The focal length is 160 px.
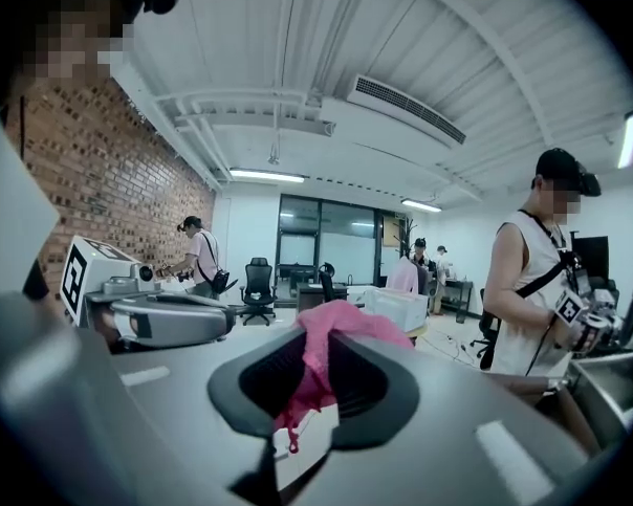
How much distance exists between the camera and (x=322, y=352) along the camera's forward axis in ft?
0.319

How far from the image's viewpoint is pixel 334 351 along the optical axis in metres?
0.095

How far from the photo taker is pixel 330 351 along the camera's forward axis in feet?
0.321

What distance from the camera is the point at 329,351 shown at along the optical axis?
98 mm

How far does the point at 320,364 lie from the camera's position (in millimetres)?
95
